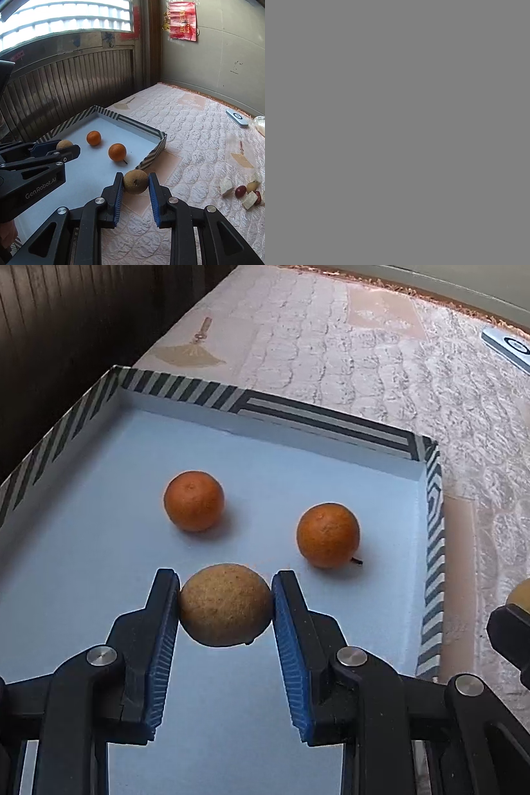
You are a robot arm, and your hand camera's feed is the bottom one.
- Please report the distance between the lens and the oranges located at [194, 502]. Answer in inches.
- approx. 7.8 in
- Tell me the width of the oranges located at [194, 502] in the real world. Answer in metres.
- approx. 0.031 m
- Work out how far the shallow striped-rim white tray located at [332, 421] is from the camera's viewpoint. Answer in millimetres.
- approx. 236 mm
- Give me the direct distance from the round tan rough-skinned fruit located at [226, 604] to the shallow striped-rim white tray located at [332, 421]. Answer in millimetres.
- approx. 163 mm
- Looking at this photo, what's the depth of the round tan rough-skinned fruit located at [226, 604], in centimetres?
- approx. 10.7 cm
